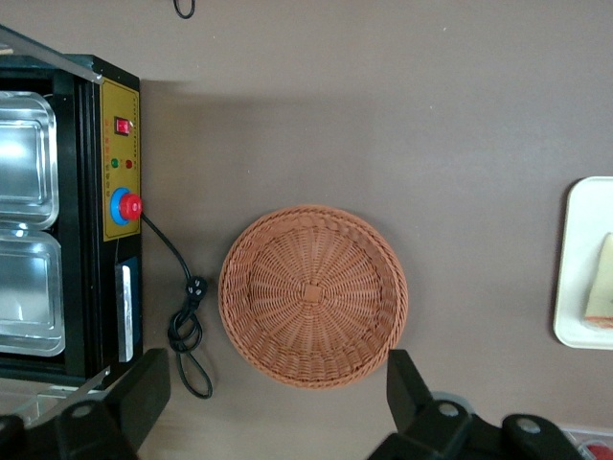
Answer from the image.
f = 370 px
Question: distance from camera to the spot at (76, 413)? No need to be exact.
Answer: 10 centimeters

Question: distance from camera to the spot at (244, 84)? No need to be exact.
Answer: 59 centimeters

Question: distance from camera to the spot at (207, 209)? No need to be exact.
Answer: 63 centimeters

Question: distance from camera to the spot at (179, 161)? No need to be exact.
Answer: 62 centimeters

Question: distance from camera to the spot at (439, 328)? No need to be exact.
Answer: 61 centimeters

